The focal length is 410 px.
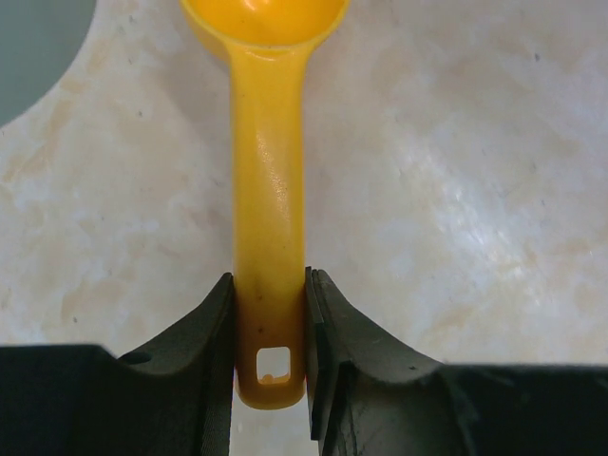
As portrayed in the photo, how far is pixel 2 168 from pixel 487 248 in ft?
0.742

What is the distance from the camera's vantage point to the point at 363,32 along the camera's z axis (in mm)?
187

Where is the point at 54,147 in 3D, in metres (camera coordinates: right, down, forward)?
(-0.117, -0.038, 0.185)

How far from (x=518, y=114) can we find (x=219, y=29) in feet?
0.442

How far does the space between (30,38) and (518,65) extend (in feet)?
0.697

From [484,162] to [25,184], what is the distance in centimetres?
21.0

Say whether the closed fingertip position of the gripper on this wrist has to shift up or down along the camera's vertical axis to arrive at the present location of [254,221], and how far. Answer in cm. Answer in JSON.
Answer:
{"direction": "up", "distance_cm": 2.1}

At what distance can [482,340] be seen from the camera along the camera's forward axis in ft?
0.597

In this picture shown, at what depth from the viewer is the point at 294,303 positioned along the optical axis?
0.124 meters

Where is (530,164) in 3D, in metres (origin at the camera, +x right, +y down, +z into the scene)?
(0.099, -0.028, 0.185)

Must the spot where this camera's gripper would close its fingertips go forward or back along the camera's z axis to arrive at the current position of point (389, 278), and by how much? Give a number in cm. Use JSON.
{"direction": "forward", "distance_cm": 3.4}

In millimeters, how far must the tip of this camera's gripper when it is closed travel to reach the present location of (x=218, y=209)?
53

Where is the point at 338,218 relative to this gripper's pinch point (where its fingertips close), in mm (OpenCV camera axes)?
(25, -24, 35)

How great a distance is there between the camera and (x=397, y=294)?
183 mm

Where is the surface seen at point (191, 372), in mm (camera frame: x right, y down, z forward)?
(-17, 22, 62)

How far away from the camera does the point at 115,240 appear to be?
0.601 feet

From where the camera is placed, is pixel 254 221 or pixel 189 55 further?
pixel 189 55

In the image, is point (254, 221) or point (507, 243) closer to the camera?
point (254, 221)

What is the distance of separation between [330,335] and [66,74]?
17.9 centimetres

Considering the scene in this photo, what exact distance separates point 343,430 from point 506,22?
0.628ft

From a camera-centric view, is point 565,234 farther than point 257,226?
Yes

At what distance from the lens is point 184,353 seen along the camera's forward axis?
3.01 inches

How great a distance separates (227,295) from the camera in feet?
0.387

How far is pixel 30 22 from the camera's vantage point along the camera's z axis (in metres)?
0.163

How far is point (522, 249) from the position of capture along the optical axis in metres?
0.184
